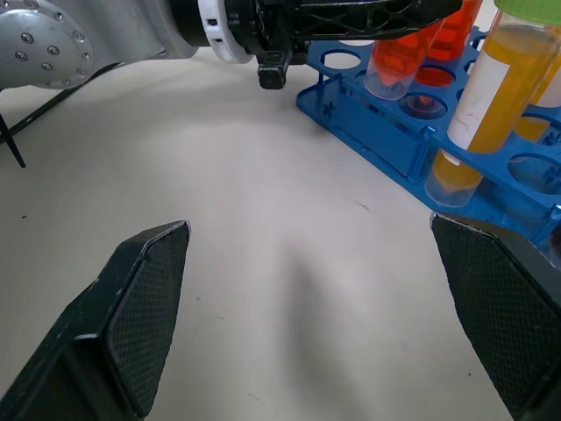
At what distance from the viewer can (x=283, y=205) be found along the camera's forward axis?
0.696 ft

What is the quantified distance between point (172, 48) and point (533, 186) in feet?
0.693

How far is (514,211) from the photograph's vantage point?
0.633 feet

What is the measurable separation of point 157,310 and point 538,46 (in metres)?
0.169

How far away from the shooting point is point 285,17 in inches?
6.79

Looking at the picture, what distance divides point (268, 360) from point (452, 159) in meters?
0.140

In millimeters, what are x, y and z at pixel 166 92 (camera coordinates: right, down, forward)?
(-92, -98, 288)

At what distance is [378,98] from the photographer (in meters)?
0.212

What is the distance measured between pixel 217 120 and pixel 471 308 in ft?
0.735

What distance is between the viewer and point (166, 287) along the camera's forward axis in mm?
80

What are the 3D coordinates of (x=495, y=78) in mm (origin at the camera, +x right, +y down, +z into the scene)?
(96, -57, 150)

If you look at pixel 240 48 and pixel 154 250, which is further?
pixel 240 48

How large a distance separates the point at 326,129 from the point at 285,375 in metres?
0.173

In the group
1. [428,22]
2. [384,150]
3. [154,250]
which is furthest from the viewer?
[384,150]

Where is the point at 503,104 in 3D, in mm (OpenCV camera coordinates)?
(104, -48, 158)

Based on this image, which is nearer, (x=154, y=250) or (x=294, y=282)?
(x=154, y=250)

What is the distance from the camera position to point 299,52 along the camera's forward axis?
209 millimetres

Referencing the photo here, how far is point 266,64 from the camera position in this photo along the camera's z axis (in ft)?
0.529

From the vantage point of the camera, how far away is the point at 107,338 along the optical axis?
0.185 ft

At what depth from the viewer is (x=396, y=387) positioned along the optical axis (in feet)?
0.468

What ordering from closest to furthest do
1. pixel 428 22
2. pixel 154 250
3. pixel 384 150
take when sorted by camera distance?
pixel 154 250
pixel 428 22
pixel 384 150

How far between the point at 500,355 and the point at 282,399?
98mm

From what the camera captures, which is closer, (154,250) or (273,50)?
(154,250)
